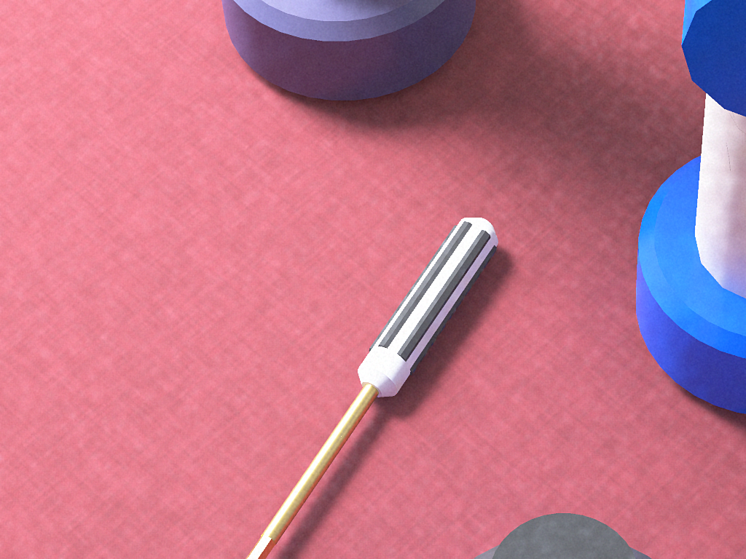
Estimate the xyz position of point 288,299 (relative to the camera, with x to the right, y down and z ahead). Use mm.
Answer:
(-24, 6, 686)

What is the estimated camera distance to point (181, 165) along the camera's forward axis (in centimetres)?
71.4

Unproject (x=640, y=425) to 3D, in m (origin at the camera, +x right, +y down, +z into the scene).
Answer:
(0.071, 0.039, 0.656)

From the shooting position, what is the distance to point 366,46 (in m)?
0.700

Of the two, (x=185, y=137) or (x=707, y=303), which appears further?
(x=185, y=137)

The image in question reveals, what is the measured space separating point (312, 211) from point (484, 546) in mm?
119

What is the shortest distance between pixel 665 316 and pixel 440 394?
67 millimetres

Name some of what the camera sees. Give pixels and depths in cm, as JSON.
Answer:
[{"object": "screwdriver", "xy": [398, 351], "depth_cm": 65.9}]

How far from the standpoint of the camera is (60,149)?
72.0 centimetres

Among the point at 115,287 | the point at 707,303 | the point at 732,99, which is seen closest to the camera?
the point at 732,99

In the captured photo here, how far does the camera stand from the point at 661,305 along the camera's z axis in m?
0.640

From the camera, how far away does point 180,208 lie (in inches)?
27.78

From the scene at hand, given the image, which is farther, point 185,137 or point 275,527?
point 185,137

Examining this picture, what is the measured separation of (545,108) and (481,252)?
61 mm

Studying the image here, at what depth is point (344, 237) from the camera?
2.285 feet

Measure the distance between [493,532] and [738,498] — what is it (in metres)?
0.065

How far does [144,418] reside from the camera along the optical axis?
667mm

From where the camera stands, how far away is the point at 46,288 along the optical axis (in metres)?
0.693
